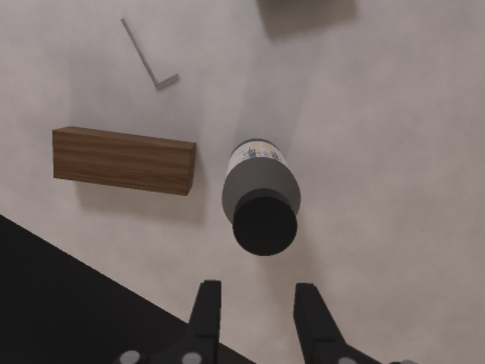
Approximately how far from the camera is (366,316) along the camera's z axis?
311 millimetres

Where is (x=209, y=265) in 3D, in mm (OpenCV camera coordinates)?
(-31, 78, 298)

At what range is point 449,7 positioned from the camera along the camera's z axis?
239 mm

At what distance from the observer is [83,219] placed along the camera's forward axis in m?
0.287

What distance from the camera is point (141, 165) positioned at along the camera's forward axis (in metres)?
0.243

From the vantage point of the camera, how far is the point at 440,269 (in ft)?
0.974

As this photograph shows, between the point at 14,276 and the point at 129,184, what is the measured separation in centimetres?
150.0

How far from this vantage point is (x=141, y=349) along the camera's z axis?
1.462 m

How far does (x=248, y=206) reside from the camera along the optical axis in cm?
14.7

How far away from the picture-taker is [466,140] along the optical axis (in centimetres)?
26.5

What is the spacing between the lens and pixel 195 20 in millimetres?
241

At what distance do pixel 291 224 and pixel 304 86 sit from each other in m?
0.143

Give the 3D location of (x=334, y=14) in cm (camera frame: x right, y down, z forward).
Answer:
(6.7, -12.2, 24.0)

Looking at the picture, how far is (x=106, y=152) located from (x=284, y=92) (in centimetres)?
14.5

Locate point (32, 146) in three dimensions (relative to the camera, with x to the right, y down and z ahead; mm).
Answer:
(-180, -30, 268)
